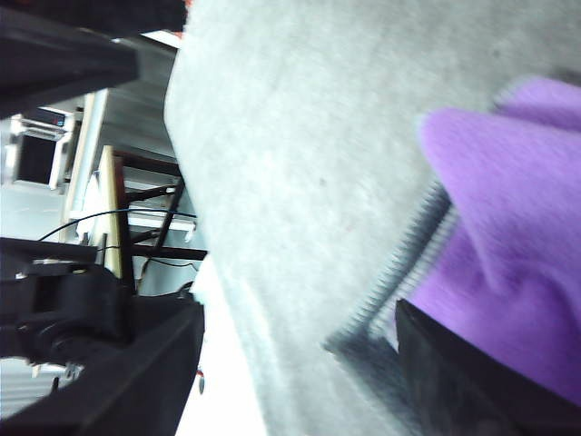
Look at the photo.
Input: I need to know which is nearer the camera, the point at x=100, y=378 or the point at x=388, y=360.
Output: Of the point at x=100, y=378 and the point at x=388, y=360, the camera is closer to the point at x=100, y=378.
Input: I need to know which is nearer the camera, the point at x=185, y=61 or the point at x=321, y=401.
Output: Of the point at x=185, y=61 and the point at x=321, y=401, the camera is closer to the point at x=321, y=401.
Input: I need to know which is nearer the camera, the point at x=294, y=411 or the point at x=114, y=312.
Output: Of the point at x=294, y=411 and the point at x=114, y=312, the camera is closer to the point at x=294, y=411.
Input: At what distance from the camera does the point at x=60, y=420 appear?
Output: Relative to the camera, the point at x=60, y=420 sits at a depth of 0.067 m.
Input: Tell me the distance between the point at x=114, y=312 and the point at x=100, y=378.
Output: distance from the point at x=114, y=312 to the point at x=100, y=378 is roughly 0.323 m
